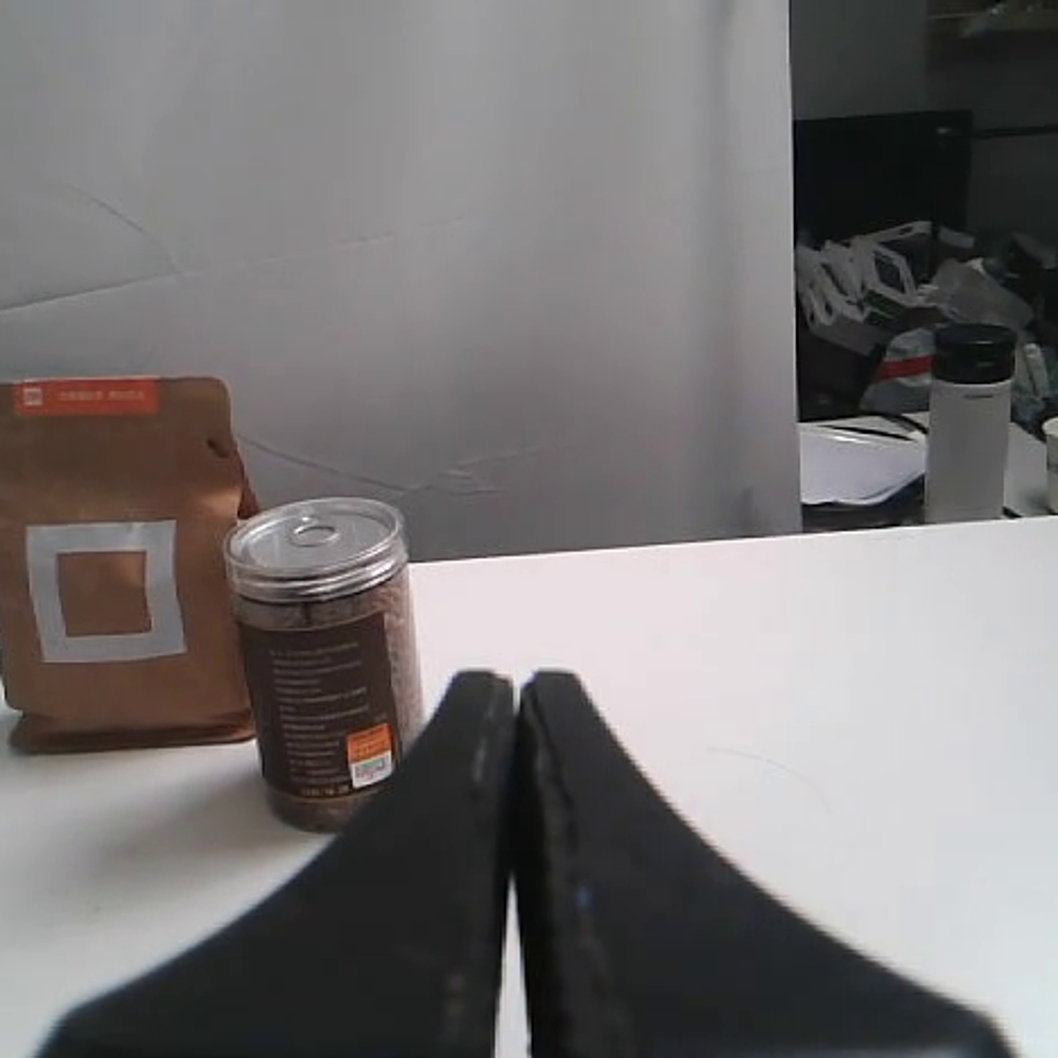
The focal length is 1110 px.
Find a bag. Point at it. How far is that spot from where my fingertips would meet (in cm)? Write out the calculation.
Where the fingertips would meet: pixel (513, 810), depth ≈ 12.0 cm
Bag: pixel (107, 487), depth ≈ 52.3 cm
Ahead = object depth - fingertip depth = 52.3 - 12.0 = 40.3 cm
Right of the fingertips ≈ -18.5 cm
Down from the fingertips ≈ -3.9 cm
Distance = sqrt(ahead^2 + right^2 + down^2) = sqrt(40.3^2 + (-18.5)^2 + (-3.9)^2) = 44.5 cm
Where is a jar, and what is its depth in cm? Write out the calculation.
Location: (313, 566)
Edges: (248, 674), (416, 655)
Size in pixels = sqrt((416 - 248)^2 + (674 - 655)^2) = 169 px
Actual size ≈ 7.2 cm
Depth = focal length * actual size / size in pixels = 1110 * 7.2 / 169 = 47.3 cm
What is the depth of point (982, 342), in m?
1.059
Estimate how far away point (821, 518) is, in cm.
110.3
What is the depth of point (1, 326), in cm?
91.4
